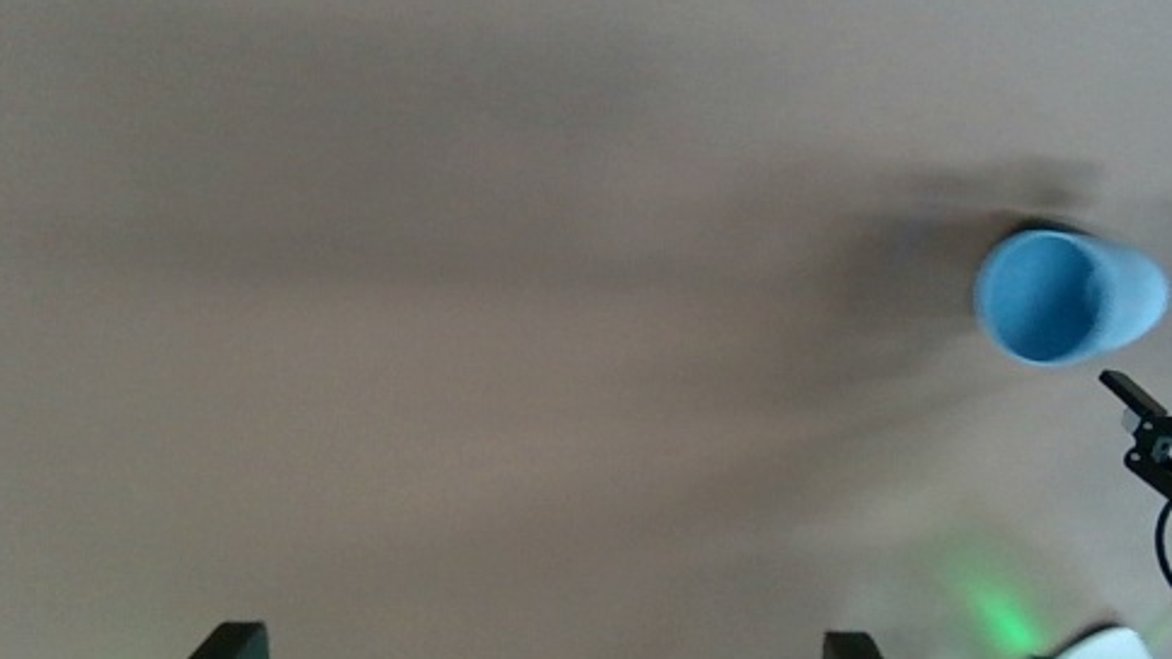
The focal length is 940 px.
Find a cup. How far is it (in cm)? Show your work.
Position in the image: (1064, 299)
Endpoints: (1071, 231), (1071, 362)
Apparent size = 362 − 231 = 131 px
Real size ≈ 7.7 cm
Depth = focal length × real size ÷ apparent size = 940 × 7.7 ÷ 131 = 55.3 cm
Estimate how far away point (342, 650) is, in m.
0.564
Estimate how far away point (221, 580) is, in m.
0.493
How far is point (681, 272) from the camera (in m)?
0.484
